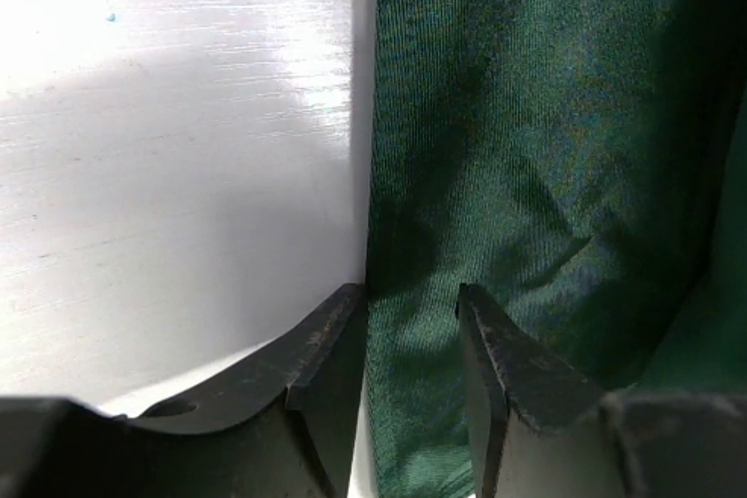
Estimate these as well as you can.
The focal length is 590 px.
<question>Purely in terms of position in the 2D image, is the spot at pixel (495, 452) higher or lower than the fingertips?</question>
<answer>lower</answer>
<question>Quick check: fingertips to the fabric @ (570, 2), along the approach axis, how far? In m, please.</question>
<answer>approx. 0.043 metres</answer>
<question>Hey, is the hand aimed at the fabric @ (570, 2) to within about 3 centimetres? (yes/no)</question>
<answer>no</answer>
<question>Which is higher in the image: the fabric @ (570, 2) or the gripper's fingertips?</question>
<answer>the fabric @ (570, 2)</answer>
